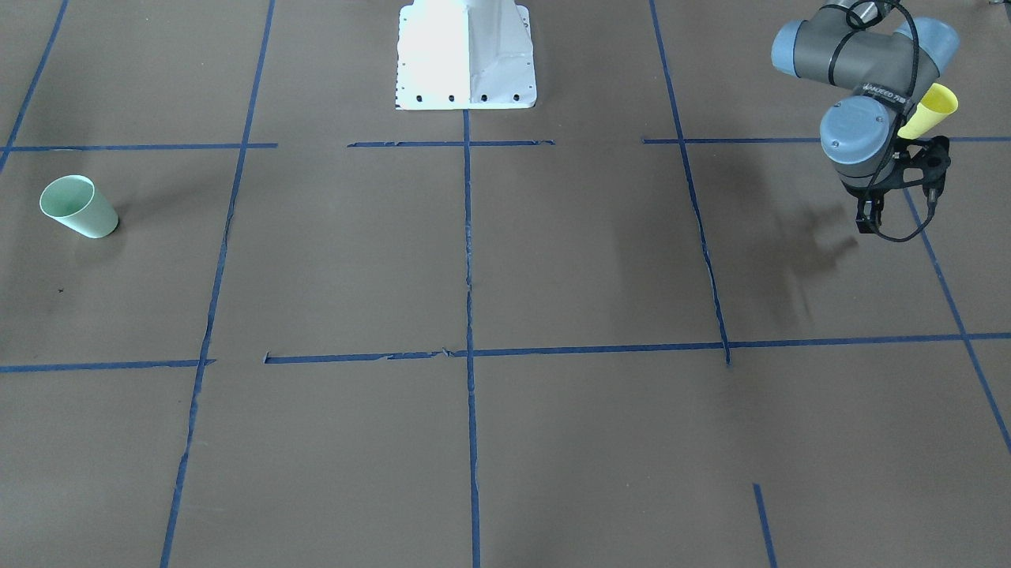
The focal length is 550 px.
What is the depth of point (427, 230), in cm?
92.0
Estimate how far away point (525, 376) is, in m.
0.823
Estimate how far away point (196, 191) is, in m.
0.931
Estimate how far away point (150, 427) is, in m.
0.773
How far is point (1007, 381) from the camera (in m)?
0.852
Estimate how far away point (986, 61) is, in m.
1.137
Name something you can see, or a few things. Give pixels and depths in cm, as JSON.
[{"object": "green plastic cup", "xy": [74, 200], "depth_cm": 86.6}]
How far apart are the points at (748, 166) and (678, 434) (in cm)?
52.1
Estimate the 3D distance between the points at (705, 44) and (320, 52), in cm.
77.7
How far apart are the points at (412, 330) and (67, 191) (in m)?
0.578
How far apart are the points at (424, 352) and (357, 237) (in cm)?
23.4
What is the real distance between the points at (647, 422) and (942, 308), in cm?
54.5
